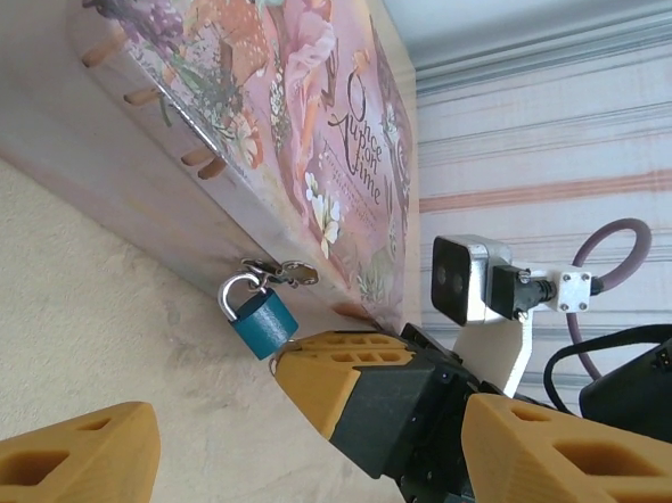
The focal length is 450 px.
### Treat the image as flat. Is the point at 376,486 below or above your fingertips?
The point at 376,486 appears below the fingertips in the image.

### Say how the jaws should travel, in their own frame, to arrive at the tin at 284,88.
Go 0.009 m left, 0.055 m up and 0.109 m forward.

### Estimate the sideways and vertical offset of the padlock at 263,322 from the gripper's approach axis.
You'd move 0.019 m left and 0.040 m down.

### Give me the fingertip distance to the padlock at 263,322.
About 0.103 m from the padlock at 263,322.

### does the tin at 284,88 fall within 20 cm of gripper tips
Yes.

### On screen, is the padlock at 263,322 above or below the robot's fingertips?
The padlock at 263,322 appears above the robot's fingertips in the frame.

